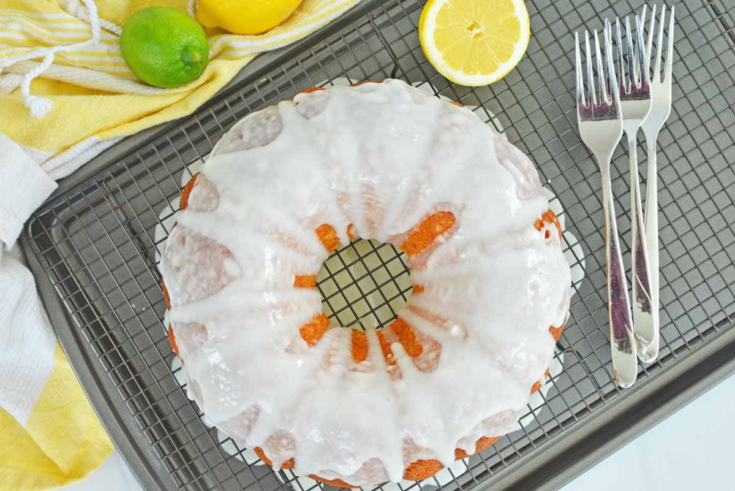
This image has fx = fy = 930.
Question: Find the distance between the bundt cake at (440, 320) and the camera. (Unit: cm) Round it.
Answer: Approximately 50 cm.

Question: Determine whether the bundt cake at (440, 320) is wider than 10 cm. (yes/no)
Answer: Yes.

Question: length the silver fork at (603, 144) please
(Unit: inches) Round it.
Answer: Approximately 8 in.

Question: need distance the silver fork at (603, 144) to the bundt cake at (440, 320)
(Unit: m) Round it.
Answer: Approximately 0.16 m.

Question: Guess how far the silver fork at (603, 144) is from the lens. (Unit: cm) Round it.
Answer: Approximately 57 cm.

